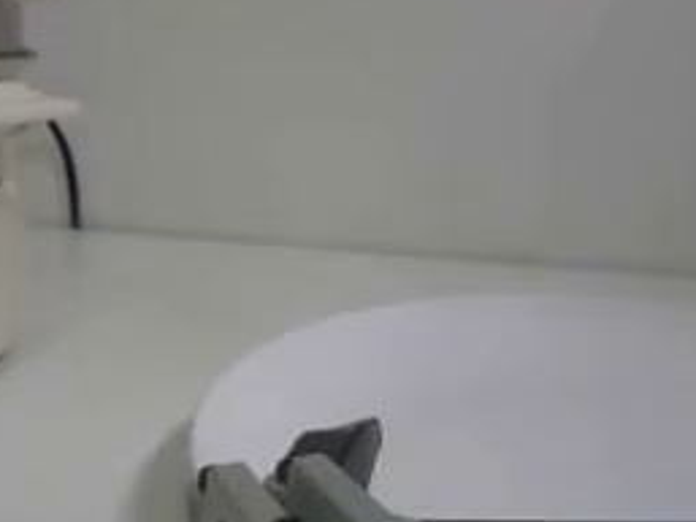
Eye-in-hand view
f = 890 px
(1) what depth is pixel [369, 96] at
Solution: ~69.2 cm
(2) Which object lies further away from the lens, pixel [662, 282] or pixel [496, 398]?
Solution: pixel [662, 282]
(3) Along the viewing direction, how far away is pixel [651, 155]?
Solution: ~66.5 cm
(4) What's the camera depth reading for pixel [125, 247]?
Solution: ~70.7 cm
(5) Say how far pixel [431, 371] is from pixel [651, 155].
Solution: ~32.6 cm
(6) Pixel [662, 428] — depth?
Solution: ~39.8 cm
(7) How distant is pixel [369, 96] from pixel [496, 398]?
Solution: ~33.3 cm
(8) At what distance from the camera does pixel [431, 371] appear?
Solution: ~44.3 cm
